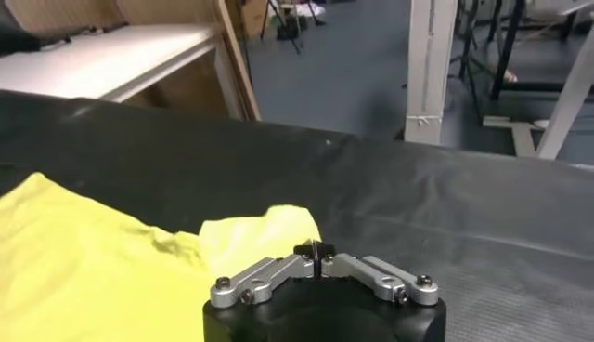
Q: Looking at this photo, is the spot at (x=20, y=172) farther from the camera than the spot at (x=264, y=78)?
[A] Yes [B] No
A: B
Q: The spot at (x=206, y=282) — depth?
[A] 10.7 inches [B] 25.7 inches [C] 16.6 inches [D] 6.9 inches
A: A
Q: I'd like to know the distance between the spot at (x=264, y=78) and the spot at (x=206, y=282).
[A] 201.0 inches [B] 106.4 inches [C] 379.8 inches [D] 56.3 inches
A: B
Q: How far apart are the spot at (x=441, y=257) and the spot at (x=104, y=237) in real space, point to point?
[A] 8.1 inches [B] 13.5 inches
A: B
